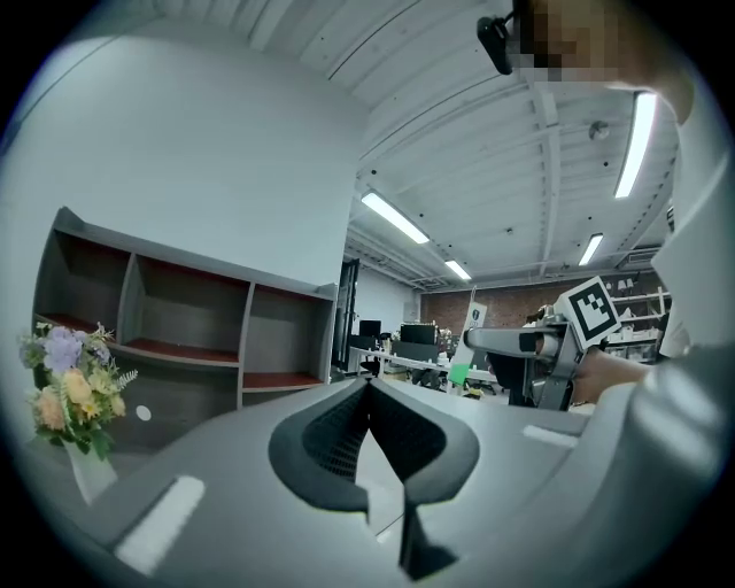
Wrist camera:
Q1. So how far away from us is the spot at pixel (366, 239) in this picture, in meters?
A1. about 2.898 meters

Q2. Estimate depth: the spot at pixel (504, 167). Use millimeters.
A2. about 1296 millimeters

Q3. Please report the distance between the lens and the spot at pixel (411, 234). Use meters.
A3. about 2.146 meters

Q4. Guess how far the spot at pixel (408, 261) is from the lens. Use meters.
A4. about 3.630 meters

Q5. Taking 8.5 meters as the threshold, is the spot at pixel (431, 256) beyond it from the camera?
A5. no

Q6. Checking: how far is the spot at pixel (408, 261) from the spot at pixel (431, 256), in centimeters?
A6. about 50.3 centimeters

